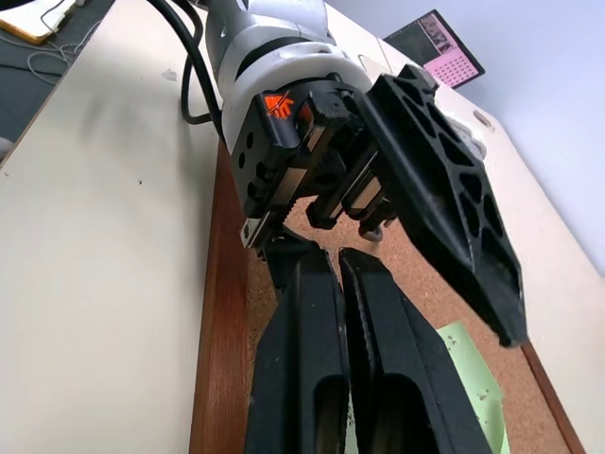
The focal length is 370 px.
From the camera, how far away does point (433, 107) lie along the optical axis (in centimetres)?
10.4

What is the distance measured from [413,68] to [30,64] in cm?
127.4

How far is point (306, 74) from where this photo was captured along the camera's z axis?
0.444 ft

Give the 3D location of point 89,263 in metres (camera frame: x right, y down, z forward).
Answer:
(-0.089, 0.016, 0.159)

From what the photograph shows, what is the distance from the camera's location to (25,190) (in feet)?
0.53

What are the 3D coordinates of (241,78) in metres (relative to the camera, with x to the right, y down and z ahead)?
(-0.021, -0.056, 0.140)

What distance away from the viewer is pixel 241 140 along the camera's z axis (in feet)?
0.44

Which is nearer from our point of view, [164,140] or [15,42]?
[164,140]

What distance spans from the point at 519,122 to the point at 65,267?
81.2 cm

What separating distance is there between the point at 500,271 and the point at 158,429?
0.417ft

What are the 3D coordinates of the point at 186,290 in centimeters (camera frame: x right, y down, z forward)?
(-5.2, 3.0, 17.6)

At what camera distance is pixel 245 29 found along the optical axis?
0.16m

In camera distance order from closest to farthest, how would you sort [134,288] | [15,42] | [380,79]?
[380,79] → [134,288] → [15,42]

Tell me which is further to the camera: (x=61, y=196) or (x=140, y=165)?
(x=140, y=165)

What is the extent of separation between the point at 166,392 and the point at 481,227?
0.13 metres

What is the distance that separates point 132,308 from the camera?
0.16m

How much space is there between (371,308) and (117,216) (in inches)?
5.95

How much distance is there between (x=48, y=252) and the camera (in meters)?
0.15

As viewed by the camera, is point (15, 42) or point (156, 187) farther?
point (15, 42)

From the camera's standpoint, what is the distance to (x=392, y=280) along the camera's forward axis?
77 millimetres

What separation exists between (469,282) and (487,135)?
2.313 ft

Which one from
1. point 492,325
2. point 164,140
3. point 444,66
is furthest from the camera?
point 444,66

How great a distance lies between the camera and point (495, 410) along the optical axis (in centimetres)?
21.0
